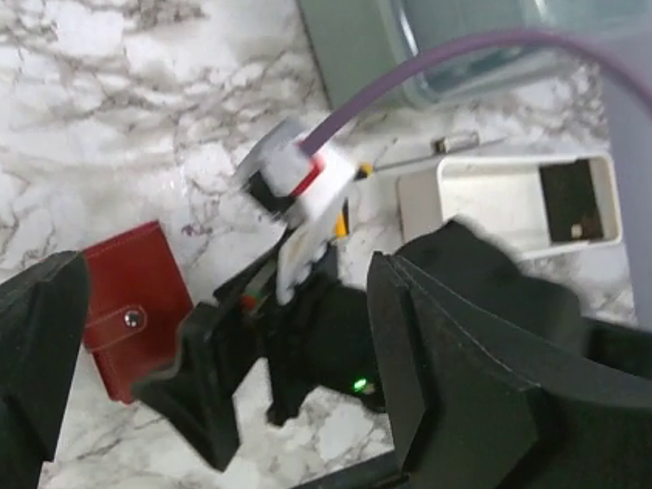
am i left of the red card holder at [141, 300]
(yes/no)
no
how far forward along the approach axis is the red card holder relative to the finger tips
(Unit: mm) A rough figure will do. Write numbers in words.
one hundred twenty-four millimetres
